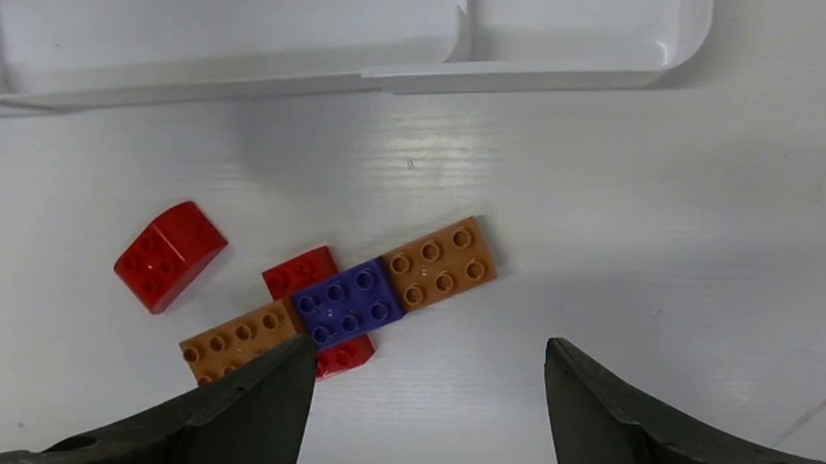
finger-to-blue-purple brick seen at (356, 301) gap - 11.3 centimeters
range to the orange-brown brick seen at (446, 263) from gripper tips - 10.8 centimeters
hand lateral shift for the white plastic tray seen at (100, 30) - left: 17.8 centimeters
distance from camera to the red square plastic brick seen at (172, 249) - 27.8 centimeters
the red square plastic brick seen at (172, 249) left-right relation to gripper - left
viewer distance to the white plastic tray seen at (100, 30) - 27.9 centimeters
